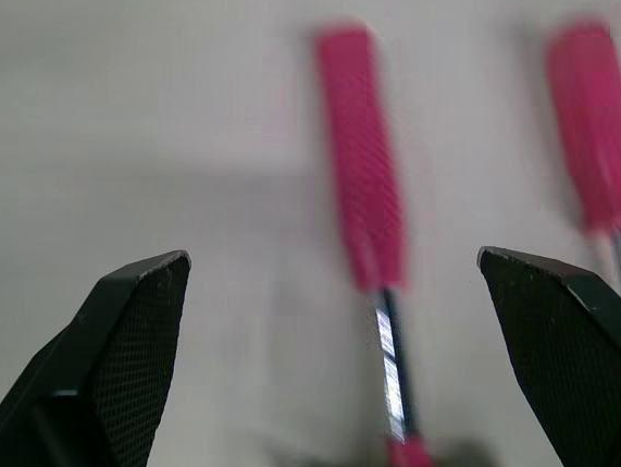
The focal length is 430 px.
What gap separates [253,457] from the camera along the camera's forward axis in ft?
0.447

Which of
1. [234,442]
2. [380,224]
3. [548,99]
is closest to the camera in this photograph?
[234,442]

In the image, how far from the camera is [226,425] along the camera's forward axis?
137 mm

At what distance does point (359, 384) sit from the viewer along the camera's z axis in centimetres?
14.7

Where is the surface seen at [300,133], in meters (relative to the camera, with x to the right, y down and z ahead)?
(-0.004, -0.041, 0.176)

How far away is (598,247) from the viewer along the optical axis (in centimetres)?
16.9

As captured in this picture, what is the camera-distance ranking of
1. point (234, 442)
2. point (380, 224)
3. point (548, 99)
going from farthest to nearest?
point (548, 99) > point (380, 224) > point (234, 442)

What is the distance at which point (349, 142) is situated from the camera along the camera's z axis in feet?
0.563

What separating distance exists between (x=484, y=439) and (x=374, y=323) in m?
0.050

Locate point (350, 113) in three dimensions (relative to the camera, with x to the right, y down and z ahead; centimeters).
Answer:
(1.7, -4.9, 17.6)

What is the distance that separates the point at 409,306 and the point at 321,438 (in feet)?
0.179

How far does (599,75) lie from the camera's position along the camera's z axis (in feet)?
0.609

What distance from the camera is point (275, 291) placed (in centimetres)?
15.4

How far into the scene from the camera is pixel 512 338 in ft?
0.287

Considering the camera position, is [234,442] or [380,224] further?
[380,224]

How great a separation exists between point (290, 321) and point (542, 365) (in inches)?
3.52

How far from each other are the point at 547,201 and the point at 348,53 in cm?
10.4

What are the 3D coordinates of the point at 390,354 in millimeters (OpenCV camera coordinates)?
(28, 43, 151)

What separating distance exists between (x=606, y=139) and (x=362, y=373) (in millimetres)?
138

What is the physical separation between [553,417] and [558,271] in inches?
1.00

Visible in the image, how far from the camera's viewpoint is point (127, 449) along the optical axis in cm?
6.5

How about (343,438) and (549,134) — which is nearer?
(343,438)
